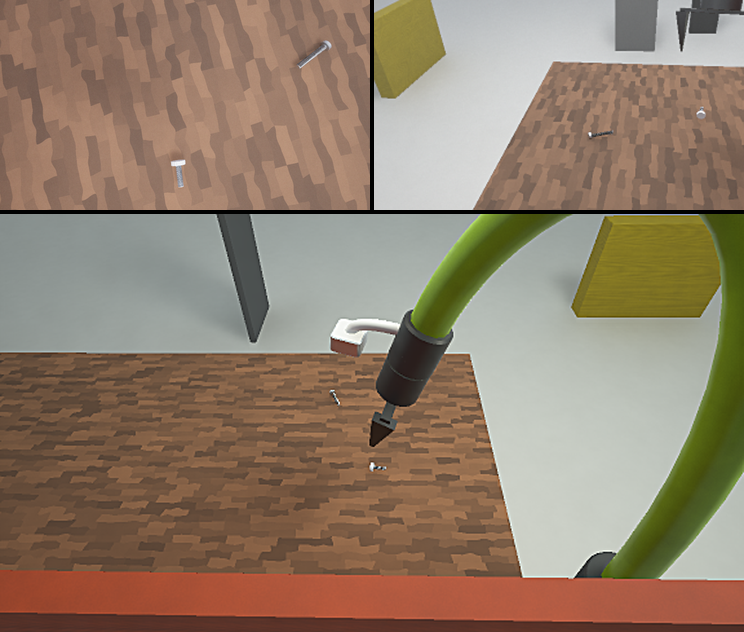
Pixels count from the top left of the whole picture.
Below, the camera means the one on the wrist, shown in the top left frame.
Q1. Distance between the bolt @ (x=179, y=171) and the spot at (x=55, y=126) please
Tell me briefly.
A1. Somewhere around 13.8 cm.

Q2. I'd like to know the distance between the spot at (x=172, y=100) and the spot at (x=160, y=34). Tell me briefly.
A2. It comes to 7.6 cm.

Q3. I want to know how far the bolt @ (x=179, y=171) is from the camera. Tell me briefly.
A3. Somewhere near 22.5 cm.

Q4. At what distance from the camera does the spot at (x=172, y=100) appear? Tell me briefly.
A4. Around 24.3 cm.

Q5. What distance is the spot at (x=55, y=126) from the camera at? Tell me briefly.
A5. 23.8 cm from the camera.

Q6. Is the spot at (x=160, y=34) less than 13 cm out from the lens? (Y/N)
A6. N.

